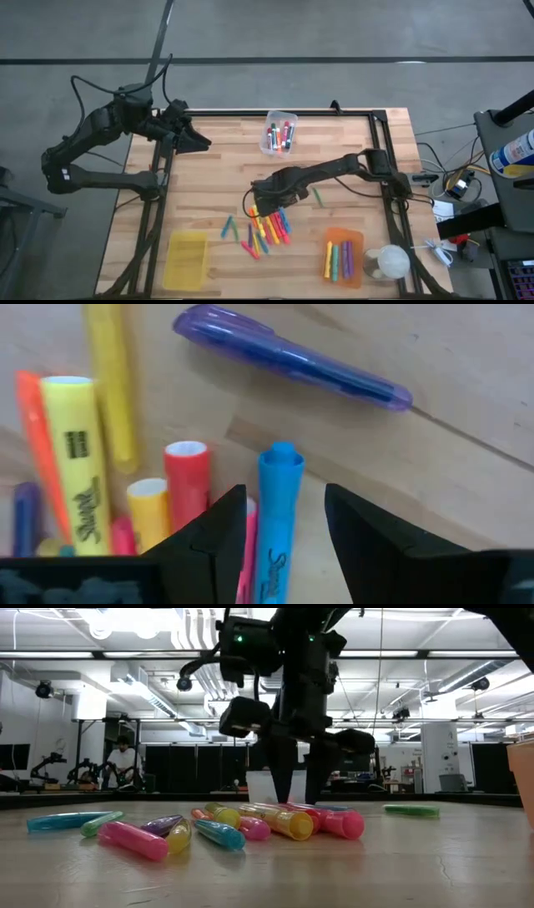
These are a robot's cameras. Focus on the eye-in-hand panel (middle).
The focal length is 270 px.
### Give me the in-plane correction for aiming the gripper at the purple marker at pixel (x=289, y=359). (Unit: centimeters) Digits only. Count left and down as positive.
[0.2, -5.3]

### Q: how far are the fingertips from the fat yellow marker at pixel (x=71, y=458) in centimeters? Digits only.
9.4

